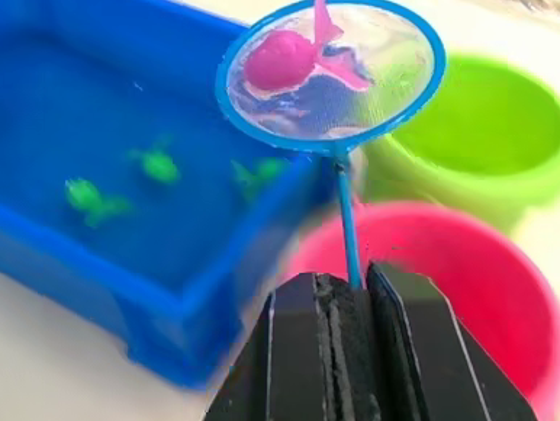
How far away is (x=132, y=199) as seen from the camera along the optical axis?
0.34 meters

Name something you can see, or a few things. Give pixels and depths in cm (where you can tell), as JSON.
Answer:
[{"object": "small blue-rimmed net", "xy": [330, 67]}, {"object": "pink fish", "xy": [283, 57], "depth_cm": 19.0}]

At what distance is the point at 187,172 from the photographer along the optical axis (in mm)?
349

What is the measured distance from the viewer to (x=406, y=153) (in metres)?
0.27

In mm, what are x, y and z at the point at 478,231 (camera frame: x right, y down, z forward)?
(82, 9, 232)

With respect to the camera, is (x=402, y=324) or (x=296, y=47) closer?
(x=402, y=324)

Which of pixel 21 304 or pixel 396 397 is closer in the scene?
pixel 396 397

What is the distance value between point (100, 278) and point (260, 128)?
10.4 cm

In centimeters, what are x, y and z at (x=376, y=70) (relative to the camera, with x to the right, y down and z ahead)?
(3.1, -4.4, 18.1)

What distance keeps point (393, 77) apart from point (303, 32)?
0.04m

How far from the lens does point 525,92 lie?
0.30 meters

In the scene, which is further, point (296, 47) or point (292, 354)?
point (296, 47)

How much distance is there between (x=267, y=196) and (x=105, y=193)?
12.3cm

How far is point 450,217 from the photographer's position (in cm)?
23.6

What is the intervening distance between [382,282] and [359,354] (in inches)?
0.54

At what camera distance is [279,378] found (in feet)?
0.20

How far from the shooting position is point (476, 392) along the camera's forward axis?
0.06m

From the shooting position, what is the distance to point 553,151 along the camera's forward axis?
281 millimetres
